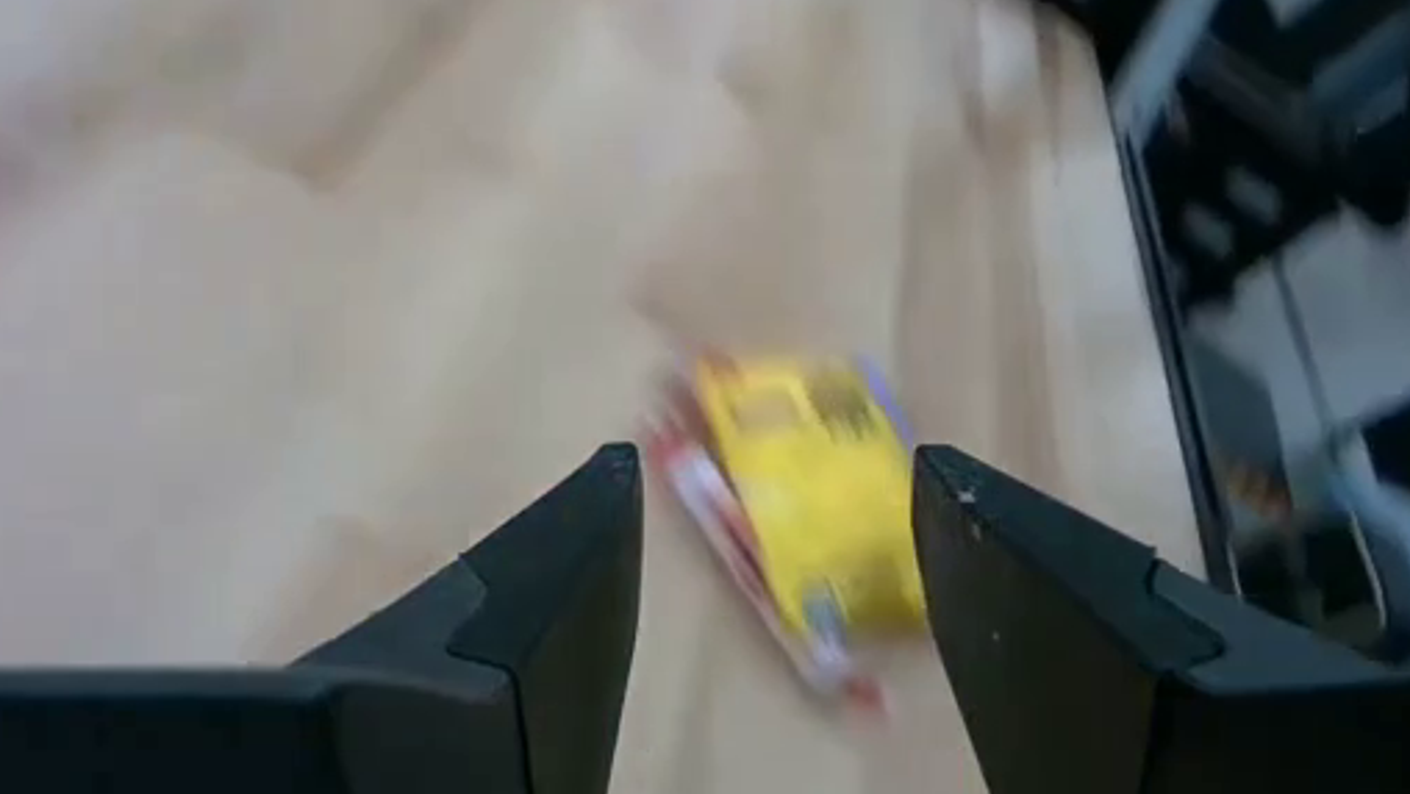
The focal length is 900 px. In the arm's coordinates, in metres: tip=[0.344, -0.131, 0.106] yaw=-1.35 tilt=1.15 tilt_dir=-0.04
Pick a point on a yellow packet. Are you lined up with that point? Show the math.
Yellow packet: at (809, 501)
Where the gripper would land if it went straight down: (478, 730)
Error right in the image ≈ 0.072 m
Error up in the image ≈ 0.065 m
Image right, in the arm's axes = (cos(yaw), sin(yaw)) = (cos(-1.35), sin(-1.35)) = (0.219, -0.976)
Image up, in the arm's axes = (-sin(yaw), cos(yaw)) = (0.976, 0.219)
Move = error right × image right + error up × image up = 0.072 × (0.219, -0.976) + 0.065 × (0.976, 0.219) = (0.079, -0.056) m
Goal = tip + move = (0.344, -0.131) + (0.079, -0.056) = (0.423, -0.187) m
Length of the move = √(0.079² + (-0.056)²) = 0.097 m
Lined up (within 0.02 m)? 0.097 ≥ 0.02, so no
